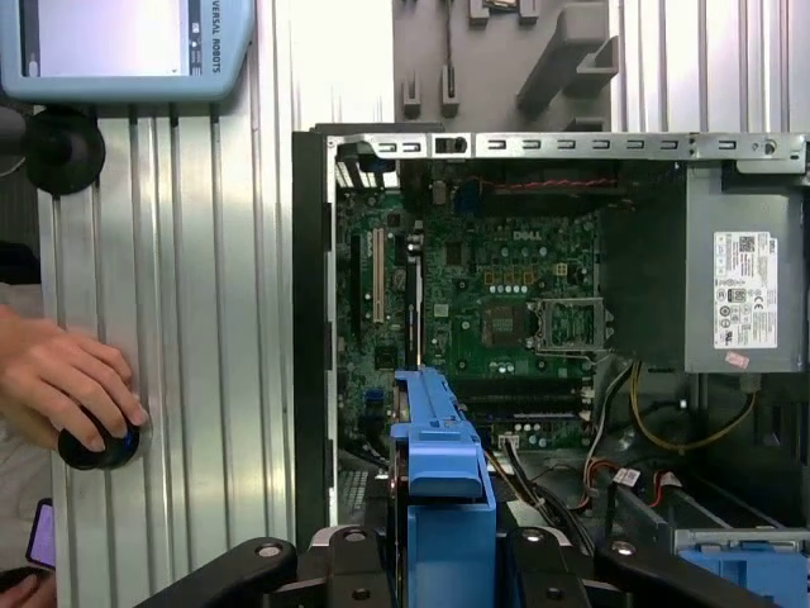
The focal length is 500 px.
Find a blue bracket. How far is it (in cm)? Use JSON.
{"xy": [451, 509], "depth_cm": 12.2}
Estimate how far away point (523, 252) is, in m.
0.46
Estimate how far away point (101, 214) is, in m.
0.49
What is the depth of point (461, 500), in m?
0.12
